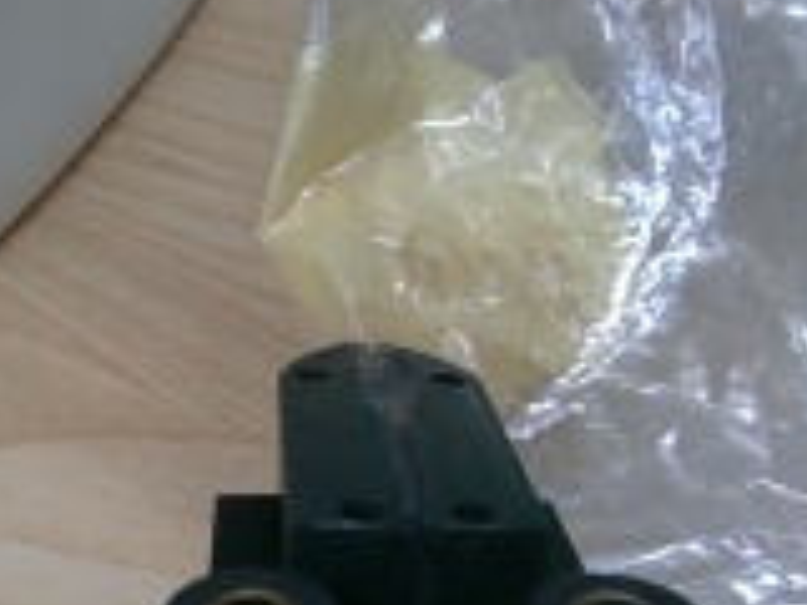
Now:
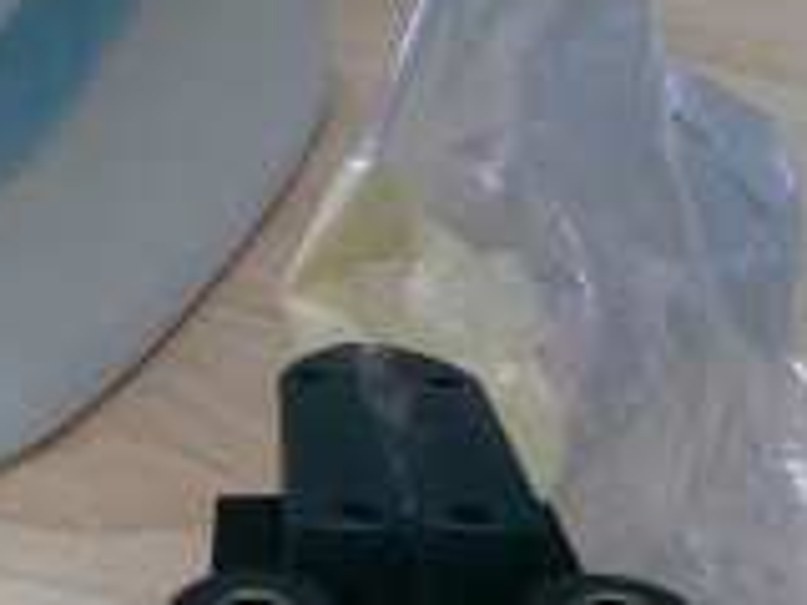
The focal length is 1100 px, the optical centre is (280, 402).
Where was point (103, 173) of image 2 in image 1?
out of view
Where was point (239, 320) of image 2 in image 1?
[132, 176]
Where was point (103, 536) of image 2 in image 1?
out of view
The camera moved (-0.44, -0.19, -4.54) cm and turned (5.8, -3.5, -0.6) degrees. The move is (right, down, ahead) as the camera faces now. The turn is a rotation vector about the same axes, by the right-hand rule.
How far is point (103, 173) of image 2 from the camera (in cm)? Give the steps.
Same point in image 1: out of view, so can't triangulate
Depth ≈ 19.6 cm
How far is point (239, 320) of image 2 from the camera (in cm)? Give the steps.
Same point in image 1: (132, 176)
Lens distortion: small
With the camera's turn undone = (132, 176) rotated by (-5.8, 3.5, 0.6) degrees = (203, 290)
Parallax in x = 203 - 239 = -36 px
Pixels from centre = 203 - 280 = -77 px
Depth = (focal length · move right - pixels from centre · move ahead) / parallax = (1100 · (-0.44) - (-77) · (-4.54)) / (-36) = (-484 - 349.58) / (-36) = -833.58 / (-36) = 23.2 cm
